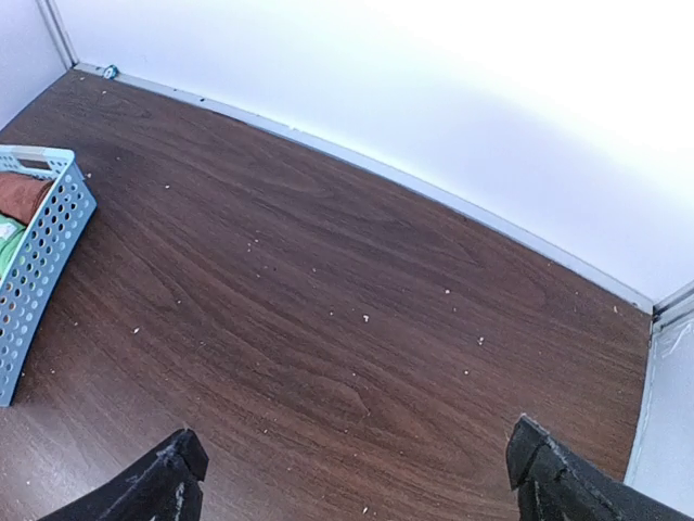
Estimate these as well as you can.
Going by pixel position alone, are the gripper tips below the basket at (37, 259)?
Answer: yes
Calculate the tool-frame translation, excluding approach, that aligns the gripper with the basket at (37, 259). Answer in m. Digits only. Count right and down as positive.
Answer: -0.330, 0.029
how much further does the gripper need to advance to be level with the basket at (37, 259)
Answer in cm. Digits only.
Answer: 19.7
